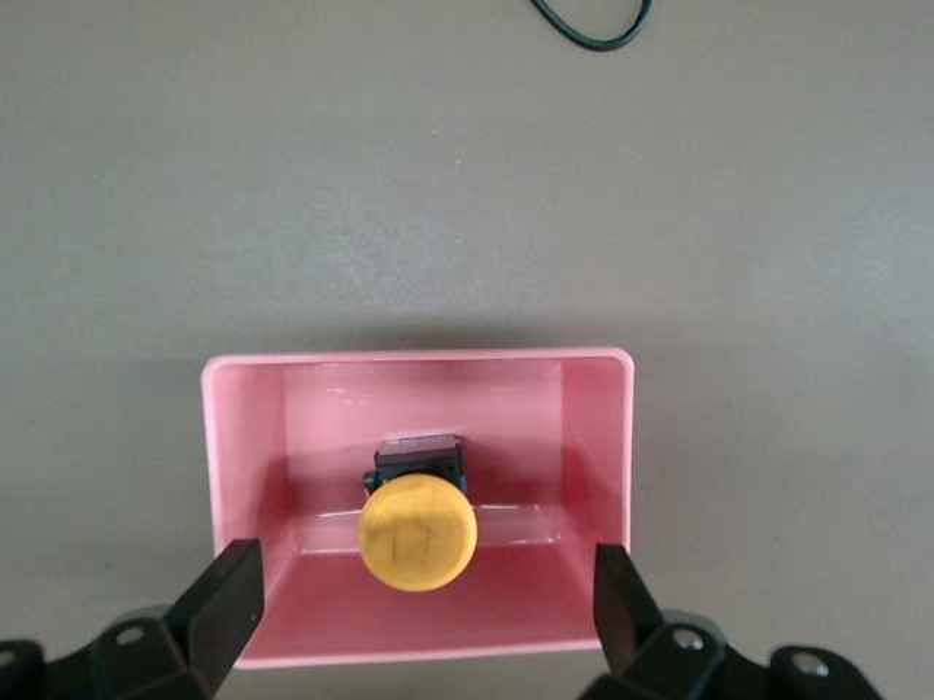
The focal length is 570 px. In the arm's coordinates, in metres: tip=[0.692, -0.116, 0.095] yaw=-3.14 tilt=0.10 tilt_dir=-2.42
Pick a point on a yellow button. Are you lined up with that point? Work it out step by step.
Yellow button: at (419, 530)
Where the gripper would land: (432, 533)
Error right in the picture ~ -0.004 m
Error up in the picture ~ 0.001 m
Picture right, in the arm's axes = (cos(yaw), sin(yaw)) = (cos(-3.14), sin(-3.14)) = (-1.000, -0.002)
Picture up, in the arm's axes = (-sin(yaw), cos(yaw)) = (0.002, -1.000)
Move = error right * picture right + error up * picture up = -0.004 * (-1.000, -0.002) + 0.001 * (0.002, -1.000) = (0.004, -0.001) m
Target = tip + move = (0.692, -0.116) + (0.004, -0.001) = (0.696, -0.117) m
Length of the move = sqrt(0.004**2 + (-0.001)**2) = 0.004 m
Lined up (within 0.02 m)? 0.004 < 0.02, so yes
